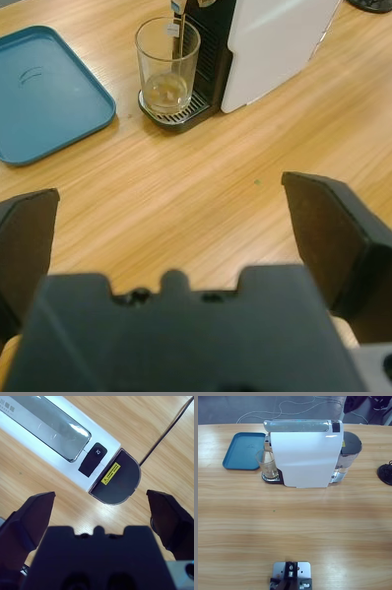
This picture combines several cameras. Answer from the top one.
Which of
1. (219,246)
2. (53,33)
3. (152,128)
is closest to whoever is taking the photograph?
(219,246)

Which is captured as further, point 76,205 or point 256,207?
point 256,207

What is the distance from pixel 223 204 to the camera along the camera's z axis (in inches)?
14.25

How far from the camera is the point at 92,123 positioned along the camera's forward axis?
392 mm

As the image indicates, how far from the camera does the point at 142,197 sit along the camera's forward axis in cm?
35.2

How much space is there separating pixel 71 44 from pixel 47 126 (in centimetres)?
17.0

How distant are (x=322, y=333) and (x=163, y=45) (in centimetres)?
38.0

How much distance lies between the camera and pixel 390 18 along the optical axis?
59.6 centimetres

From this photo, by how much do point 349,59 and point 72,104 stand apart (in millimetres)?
452

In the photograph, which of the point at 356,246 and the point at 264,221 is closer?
the point at 356,246

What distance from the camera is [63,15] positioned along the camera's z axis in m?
0.496

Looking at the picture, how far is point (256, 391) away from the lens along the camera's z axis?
4.0 cm

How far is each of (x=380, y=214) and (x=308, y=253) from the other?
0.334 meters

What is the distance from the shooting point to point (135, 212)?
1.122 feet

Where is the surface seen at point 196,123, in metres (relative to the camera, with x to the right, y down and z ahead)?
(0.000, -0.099, 0.410)

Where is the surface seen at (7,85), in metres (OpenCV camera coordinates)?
(-0.272, -0.160, 0.405)

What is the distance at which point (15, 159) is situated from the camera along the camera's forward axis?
35.2 cm

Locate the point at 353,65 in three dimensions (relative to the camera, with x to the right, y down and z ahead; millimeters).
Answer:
(255, -212, 515)

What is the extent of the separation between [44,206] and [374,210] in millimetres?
393

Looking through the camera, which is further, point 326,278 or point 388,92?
point 388,92

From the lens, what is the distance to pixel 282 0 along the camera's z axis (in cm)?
31.9

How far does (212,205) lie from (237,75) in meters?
0.160

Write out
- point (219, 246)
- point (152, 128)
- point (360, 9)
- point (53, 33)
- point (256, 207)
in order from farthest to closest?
point (360, 9) → point (53, 33) → point (152, 128) → point (256, 207) → point (219, 246)
